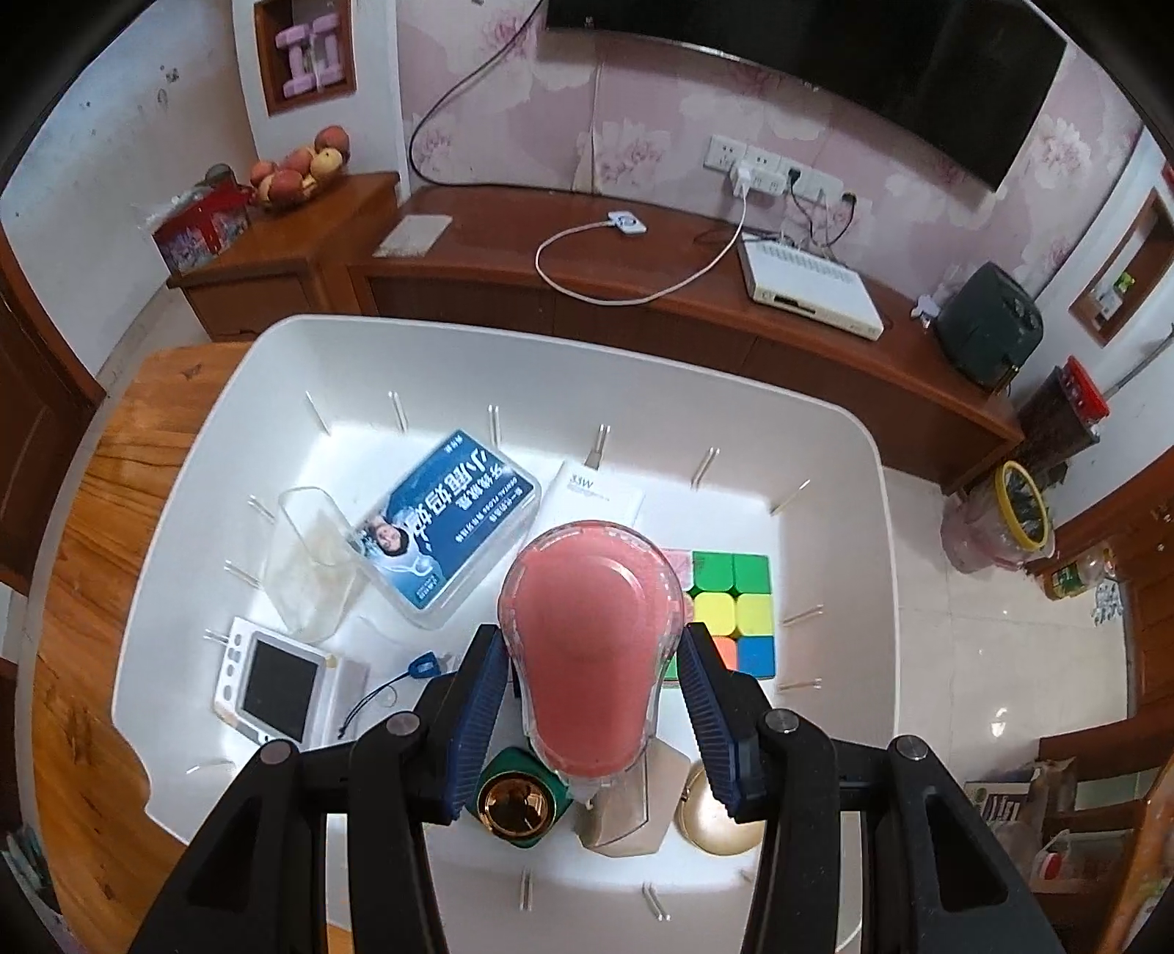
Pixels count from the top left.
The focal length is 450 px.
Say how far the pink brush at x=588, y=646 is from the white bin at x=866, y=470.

~6.1 in

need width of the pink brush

Close to 1.7 in.

